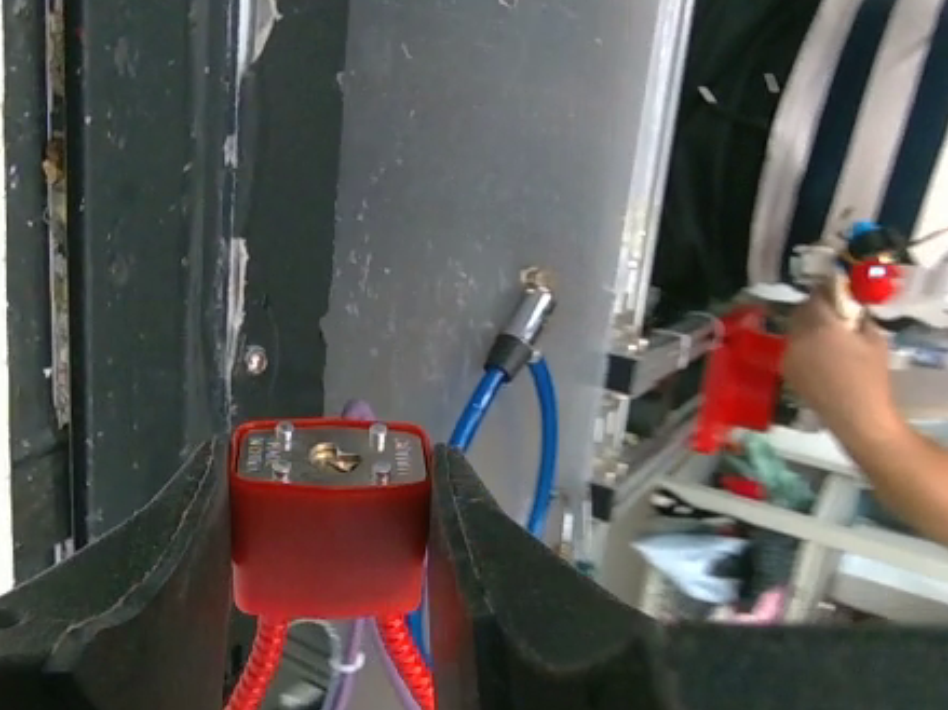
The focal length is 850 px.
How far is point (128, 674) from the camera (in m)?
0.076
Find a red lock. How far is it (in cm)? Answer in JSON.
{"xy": [329, 493], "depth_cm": 13.1}
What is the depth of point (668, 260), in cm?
101.0
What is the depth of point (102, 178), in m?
0.265
